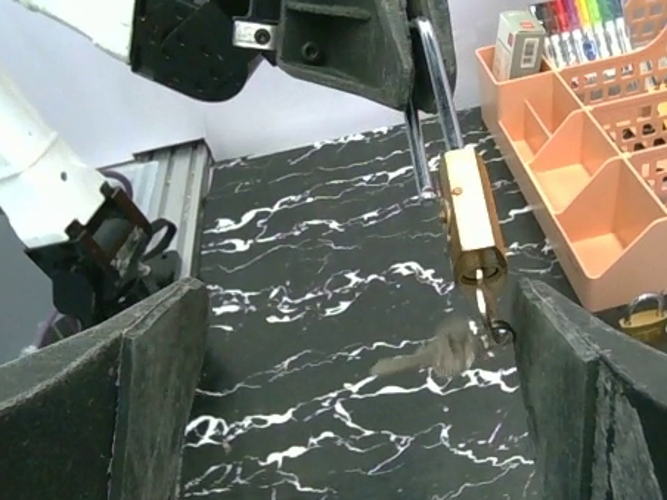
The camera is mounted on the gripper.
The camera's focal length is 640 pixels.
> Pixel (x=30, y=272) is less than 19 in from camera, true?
No
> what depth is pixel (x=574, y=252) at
I'd estimate 20.2 in.
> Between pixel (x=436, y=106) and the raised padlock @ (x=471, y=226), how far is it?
Around 2.1 in.
